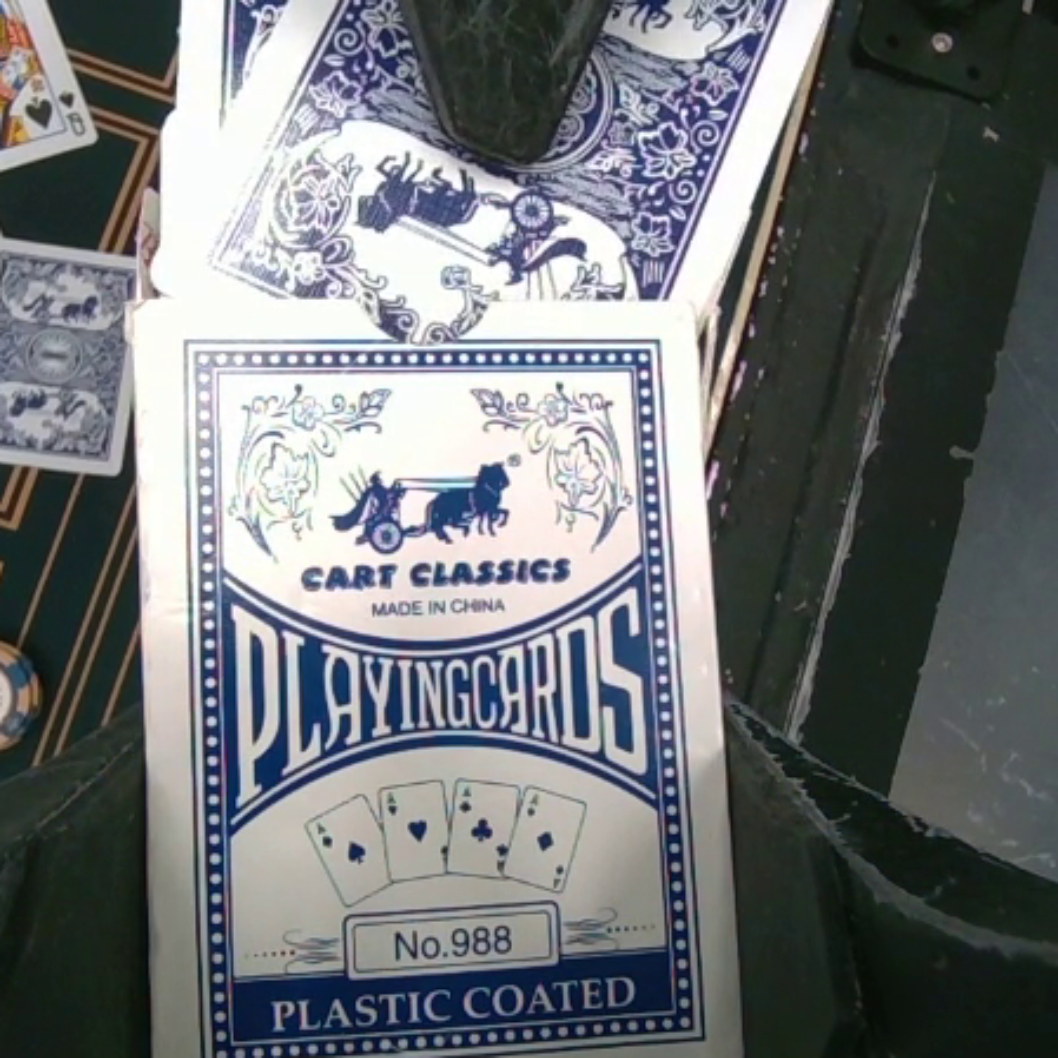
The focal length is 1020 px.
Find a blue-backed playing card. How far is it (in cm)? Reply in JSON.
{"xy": [45, 387], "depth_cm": 39.1}
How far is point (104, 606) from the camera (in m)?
0.386
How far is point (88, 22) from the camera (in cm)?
40.7
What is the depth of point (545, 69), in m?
0.116
